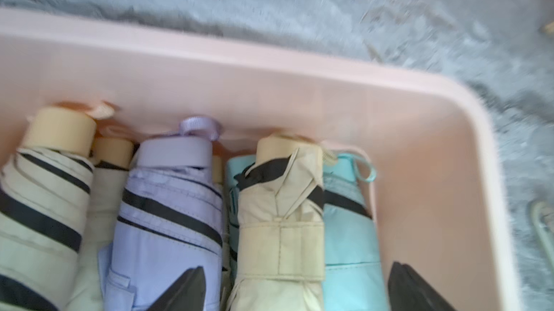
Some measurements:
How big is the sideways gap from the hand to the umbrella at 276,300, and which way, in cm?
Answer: 1.2cm to the left.
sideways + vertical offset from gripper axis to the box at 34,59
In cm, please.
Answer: 11.7cm to the left and 6.9cm up.
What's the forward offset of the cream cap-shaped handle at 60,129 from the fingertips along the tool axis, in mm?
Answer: Roughly 60mm.
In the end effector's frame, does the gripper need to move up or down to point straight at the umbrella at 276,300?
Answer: Down.
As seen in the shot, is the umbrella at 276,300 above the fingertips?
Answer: No.
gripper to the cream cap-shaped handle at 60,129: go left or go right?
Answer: Left.
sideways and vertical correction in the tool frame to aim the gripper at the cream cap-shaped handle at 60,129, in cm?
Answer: 13.2cm to the left and 3.2cm up.
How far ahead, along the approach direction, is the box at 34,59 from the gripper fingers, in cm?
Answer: Roughly 4.8cm.
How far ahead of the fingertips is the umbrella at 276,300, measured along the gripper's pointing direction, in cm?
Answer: Roughly 2.0cm.
